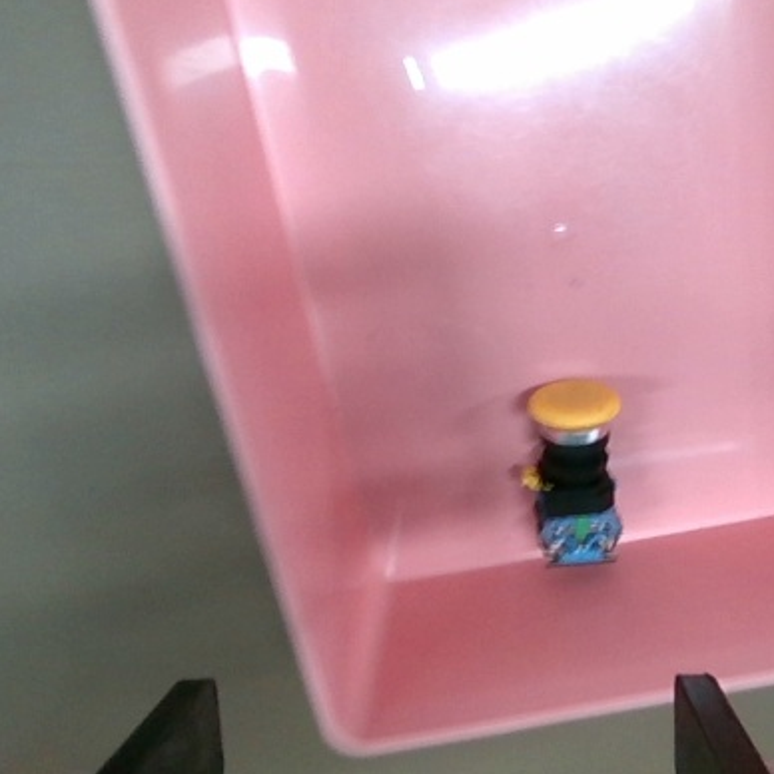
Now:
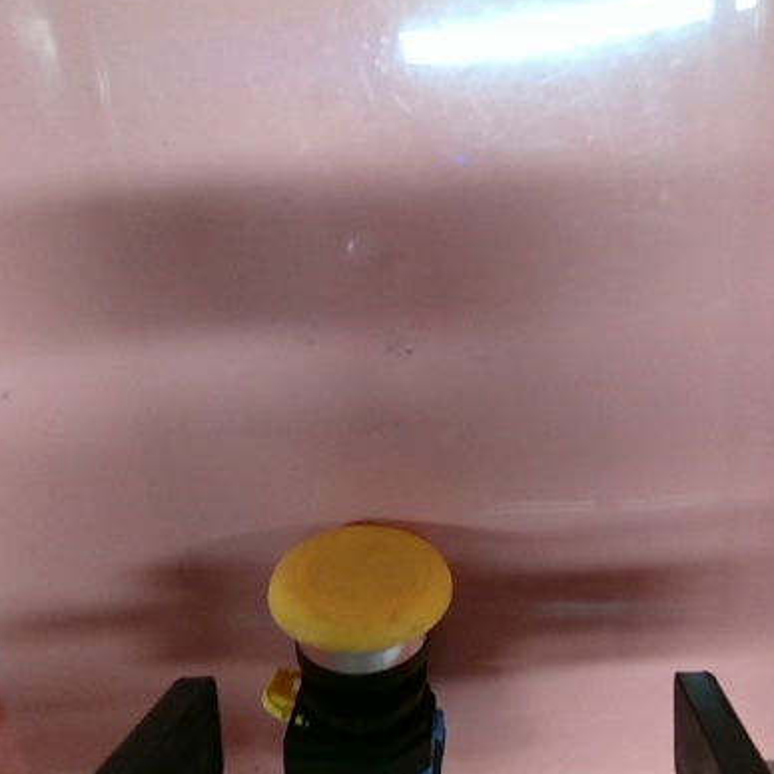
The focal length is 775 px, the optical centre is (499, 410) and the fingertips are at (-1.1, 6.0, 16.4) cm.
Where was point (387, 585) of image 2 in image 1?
[589, 398]
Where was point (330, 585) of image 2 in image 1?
[558, 401]
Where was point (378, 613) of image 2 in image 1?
[587, 409]
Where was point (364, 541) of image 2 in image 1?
[569, 385]
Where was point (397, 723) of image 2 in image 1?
[597, 477]
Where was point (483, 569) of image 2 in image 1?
[630, 399]
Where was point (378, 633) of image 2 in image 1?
[588, 419]
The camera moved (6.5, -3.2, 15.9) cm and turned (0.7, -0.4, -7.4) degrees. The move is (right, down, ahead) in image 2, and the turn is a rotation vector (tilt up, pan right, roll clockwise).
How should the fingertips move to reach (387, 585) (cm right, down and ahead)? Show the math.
In image 1: (589, 398)
Lens distortion: small
Without the rotation = (589, 398) rotated by (-0.7, 0.4, 7.4) degrees = (595, 419)
Parallax in x = 595 - 387 = 208 px
Pixels from centre = 595 - 499 = 96 px
Depth = (focal length · move right - pixels from centre · move ahead) / parallax = (775 · 6.5 - 96 · 15.9) / 208 = (5037.5 - 1526.4) / 208 = 3511.1 / 208 = 16.9 cm
Right of the camera = (x - centre x) · depth / focal length = (387 - 499) · 16.9 / 775 = -2.4 cm
Down from the camera = (y - centre y) · depth / focal length = (585 - 410) · 16.9 / 775 = 3.8 cm
From the fingertips = (right, down, depth) - fingertips = (-2.4, 3.8, 16.9) - (-1.1, 6.0, 16.4) = (-1.3, -2.2, 0.5) cm
Between the fingers? no
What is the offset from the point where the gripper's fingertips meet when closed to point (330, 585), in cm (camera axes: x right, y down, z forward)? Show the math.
In image 1: (558, 401)
Lens distortion: small
Without the rotation = (558, 401) rotated by (-0.7, 0.4, 7.4) degrees = (563, 418)
Parallax in x = 563 - 330 = 233 px
Pixels from centre = 563 - 499 = 64 px
Depth = (focal length · move right - pixels from centre · move ahead) / parallax = (775 · 6.5 - 64 · 15.9) / 233 = (5037.5 - 1017.6) / 233 = 4019.9 / 233 = 17.3 cm
Right of the camera = (x - centre x) · depth / focal length = (330 - 499) · 17.3 / 775 = -3.8 cm
Down from the camera = (y - centre y) · depth / focal length = (585 - 410) · 17.3 / 775 = 3.9 cm
From the fingertips = (right, down, depth) - fingertips = (-3.8, 3.9, 17.3) - (-1.1, 6.0, 16.4) = (-2.7, -2.1, 0.9) cm
Between the fingers? no
